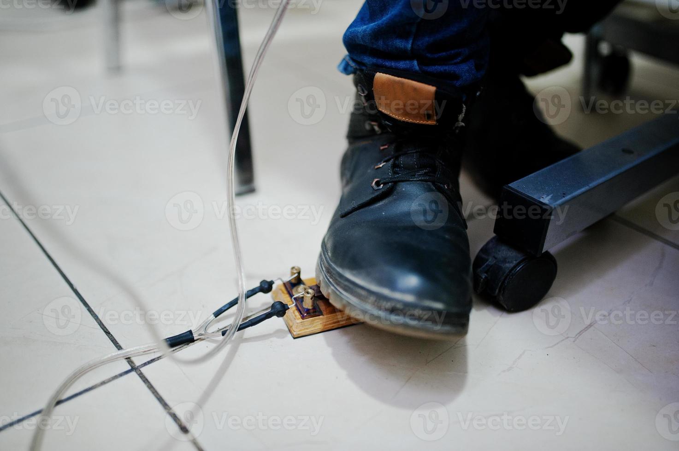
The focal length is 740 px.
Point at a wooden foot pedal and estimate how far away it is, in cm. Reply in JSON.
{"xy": [308, 307], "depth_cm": 57.0}
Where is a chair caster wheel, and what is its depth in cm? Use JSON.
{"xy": [512, 275], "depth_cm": 55.8}
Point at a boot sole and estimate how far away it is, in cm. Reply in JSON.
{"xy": [378, 315], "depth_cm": 49.6}
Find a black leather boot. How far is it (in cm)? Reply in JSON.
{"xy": [400, 213], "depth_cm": 54.8}
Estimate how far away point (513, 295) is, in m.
0.57
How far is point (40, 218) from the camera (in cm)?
70.2
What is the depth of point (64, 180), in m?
0.77
